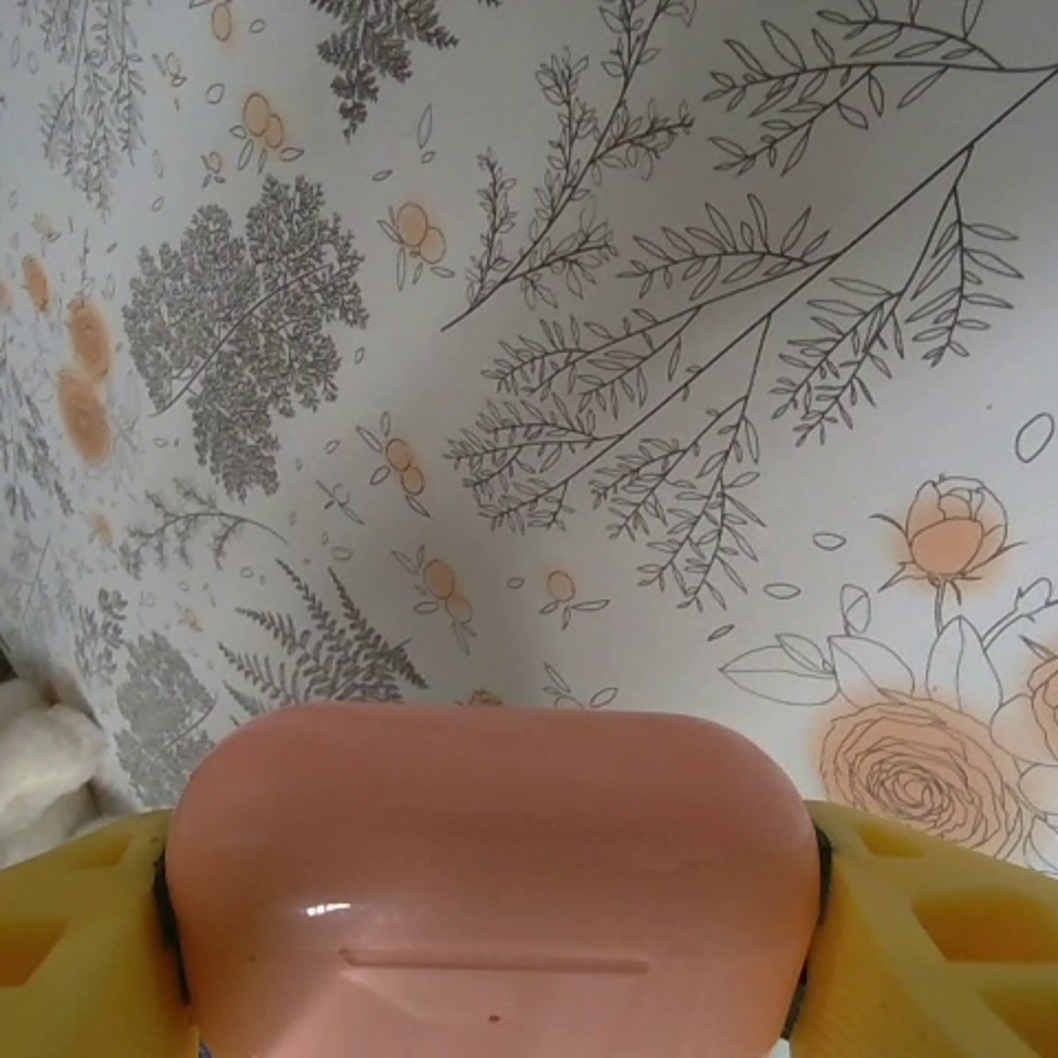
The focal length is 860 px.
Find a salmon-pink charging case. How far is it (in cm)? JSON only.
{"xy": [406, 880], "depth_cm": 7.0}
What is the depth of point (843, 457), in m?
0.158
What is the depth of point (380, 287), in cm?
22.0
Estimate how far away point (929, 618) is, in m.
0.159
